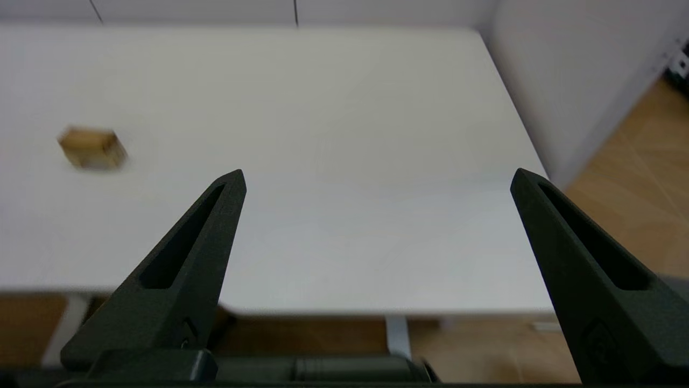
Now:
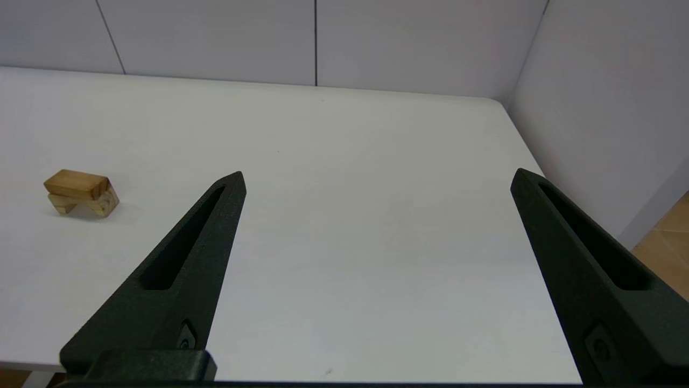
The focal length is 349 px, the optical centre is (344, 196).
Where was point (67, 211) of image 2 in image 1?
[82, 165]
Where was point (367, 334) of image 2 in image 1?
[353, 250]
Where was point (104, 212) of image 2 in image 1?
[115, 164]
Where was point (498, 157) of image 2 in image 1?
[472, 90]
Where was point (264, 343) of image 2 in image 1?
[269, 262]
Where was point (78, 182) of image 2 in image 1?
[88, 138]
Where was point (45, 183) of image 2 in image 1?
[60, 142]
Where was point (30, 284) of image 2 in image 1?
[68, 228]
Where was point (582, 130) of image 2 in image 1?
[548, 60]
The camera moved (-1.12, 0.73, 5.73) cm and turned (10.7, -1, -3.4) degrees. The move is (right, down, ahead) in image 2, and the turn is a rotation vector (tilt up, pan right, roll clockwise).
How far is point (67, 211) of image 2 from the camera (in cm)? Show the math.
Match in image 1: (82, 165)
Lens distortion: small
With the camera's turn undone = (82, 165) rotated by (-10.7, 1, 3.4) degrees = (93, 215)
Shift in x = 93 - 67 = 26 px
Pixels from centre = 93 - 344 = -251 px
Depth = (focal length · move right - pixels from centre · move ahead) / shift = (349 · (-1.12) - (-251) · 5.73) / 26 = (-390.88 - (-1438.23)) / 26 = 1047.35 / 26 = 40.3 cm
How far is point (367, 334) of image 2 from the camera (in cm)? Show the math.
Match in image 1: (353, 250)
Lens distortion: small
With the camera's turn undone = (353, 250) rotated by (-10.7, 1, 3.4) degrees = (354, 320)
Shift in y = 320 - 334 = -14 px
Pixels from centre = 320 - 196 = 124 px
Depth = (focal length · move down - pixels from centre · move ahead) / shift = (349 · 0.73 - 124 · 5.73) / (-14) = (254.77 - 710.52) / (-14) = -455.75 / (-14) = 32.6 cm
